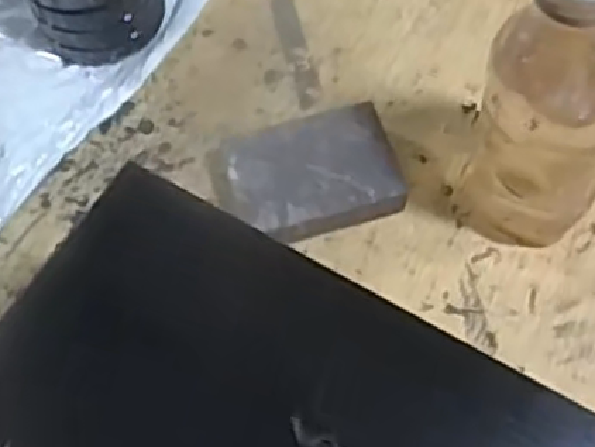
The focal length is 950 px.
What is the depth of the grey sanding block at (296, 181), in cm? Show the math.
Edge pixels: (218, 203), (394, 152)
True span ≈ 11.1 cm
Span in pixels = √((394 - 218)² + (203 - 152)²) = 183 px
Depth = focal length · true span / span in pixels = 950 · 11.1 / 183 = 57.6 cm
